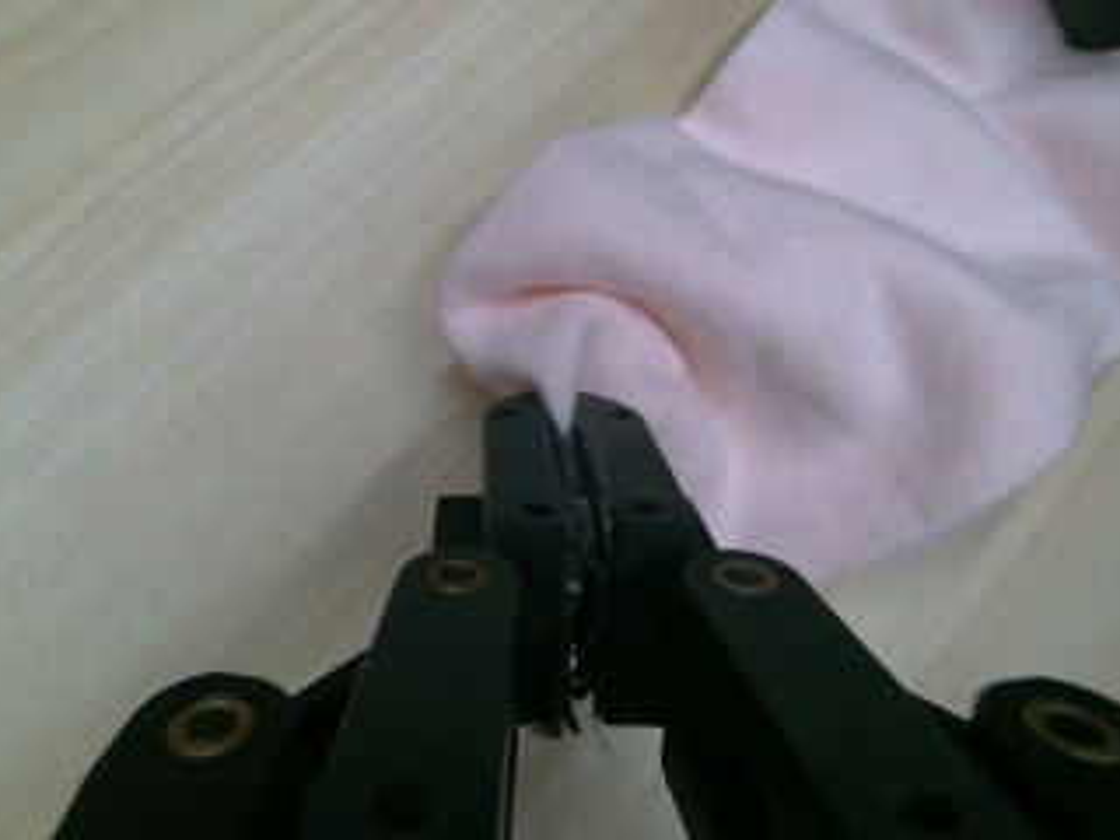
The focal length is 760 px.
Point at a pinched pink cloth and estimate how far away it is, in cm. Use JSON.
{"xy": [831, 267], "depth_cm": 8.9}
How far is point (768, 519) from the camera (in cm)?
9.5
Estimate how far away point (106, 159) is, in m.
0.13
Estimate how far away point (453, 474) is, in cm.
11.7
